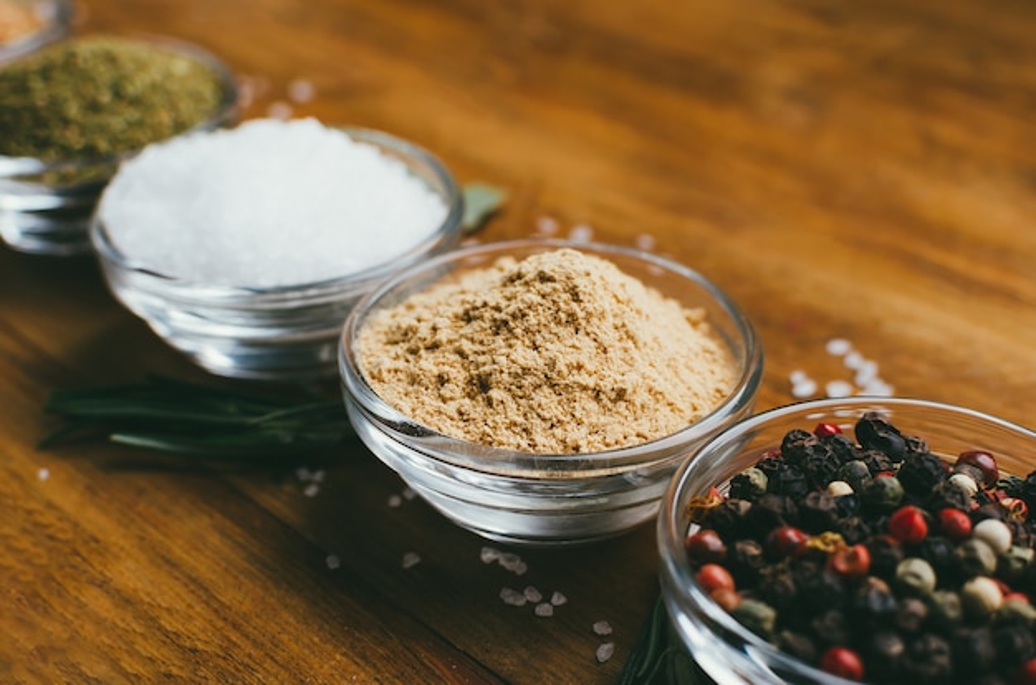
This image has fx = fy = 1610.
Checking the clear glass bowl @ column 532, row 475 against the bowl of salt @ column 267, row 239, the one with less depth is the clear glass bowl.
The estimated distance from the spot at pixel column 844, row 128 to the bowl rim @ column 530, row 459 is 20.9 cm.
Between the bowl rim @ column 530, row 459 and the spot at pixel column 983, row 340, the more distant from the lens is the spot at pixel column 983, row 340.
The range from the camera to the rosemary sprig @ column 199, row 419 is 32.6 cm.
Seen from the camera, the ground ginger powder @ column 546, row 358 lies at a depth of 28.6 cm.
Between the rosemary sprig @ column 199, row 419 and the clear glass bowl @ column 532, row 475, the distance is 8.7 cm.
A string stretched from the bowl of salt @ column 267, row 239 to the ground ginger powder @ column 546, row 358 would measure 7.4 cm.
